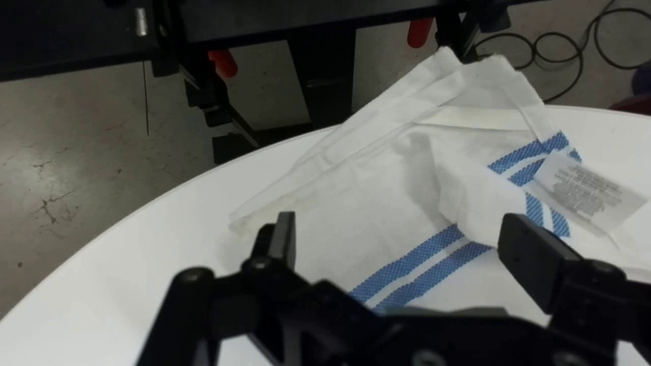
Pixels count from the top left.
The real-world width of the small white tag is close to 1 inch.
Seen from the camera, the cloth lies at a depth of 9 inches.
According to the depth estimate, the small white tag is 9 inches from the camera.
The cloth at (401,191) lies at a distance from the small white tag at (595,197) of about 5 inches.
